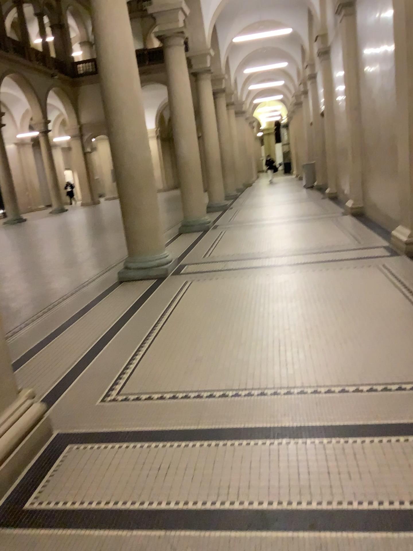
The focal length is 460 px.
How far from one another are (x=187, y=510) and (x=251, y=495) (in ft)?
0.92

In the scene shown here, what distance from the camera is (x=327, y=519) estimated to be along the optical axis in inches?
70.9

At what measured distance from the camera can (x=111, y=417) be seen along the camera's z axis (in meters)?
2.74

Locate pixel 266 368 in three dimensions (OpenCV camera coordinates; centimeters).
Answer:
(42, 68, 316)

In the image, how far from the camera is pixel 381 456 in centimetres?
210

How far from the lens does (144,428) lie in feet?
8.44

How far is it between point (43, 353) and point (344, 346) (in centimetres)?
250

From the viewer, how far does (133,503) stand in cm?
198

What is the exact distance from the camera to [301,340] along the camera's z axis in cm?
358

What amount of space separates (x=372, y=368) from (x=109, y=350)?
2.09m

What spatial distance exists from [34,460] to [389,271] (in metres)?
3.81

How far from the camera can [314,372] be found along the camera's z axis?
120 inches

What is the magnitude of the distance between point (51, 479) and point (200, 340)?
180 centimetres

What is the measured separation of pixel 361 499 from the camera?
6.12 ft

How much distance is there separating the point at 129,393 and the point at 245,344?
3.41ft

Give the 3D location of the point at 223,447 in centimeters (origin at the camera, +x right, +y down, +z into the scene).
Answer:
(9, 90, 232)

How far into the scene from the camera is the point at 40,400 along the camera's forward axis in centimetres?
304

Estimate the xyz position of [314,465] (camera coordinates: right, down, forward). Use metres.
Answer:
(0.50, 0.90, 2.10)
